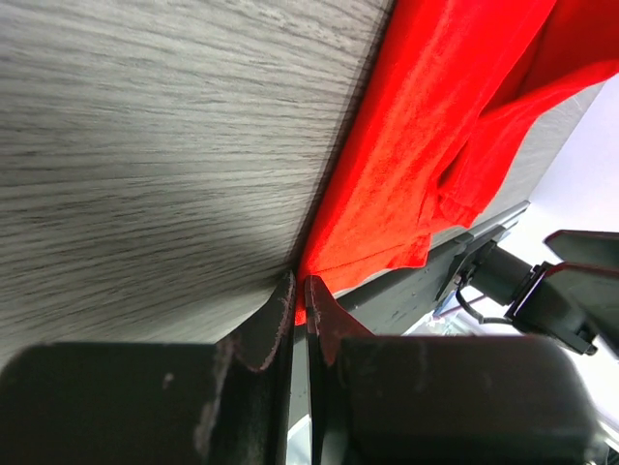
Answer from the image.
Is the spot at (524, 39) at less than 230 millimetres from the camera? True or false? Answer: true
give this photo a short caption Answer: robot gripper at the edge of a red cloth
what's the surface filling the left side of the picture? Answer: a grey wood-grain tabletop
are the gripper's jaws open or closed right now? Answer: the jaws look closed, with their tips together.
